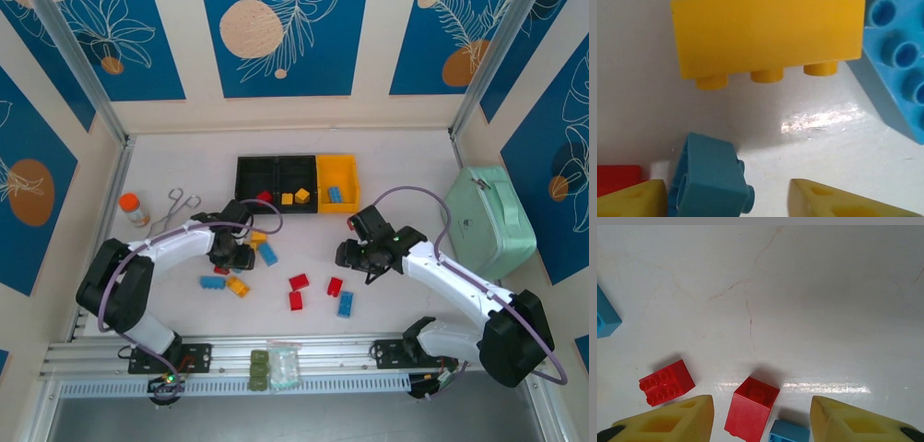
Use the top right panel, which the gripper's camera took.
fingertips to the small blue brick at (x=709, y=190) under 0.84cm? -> no
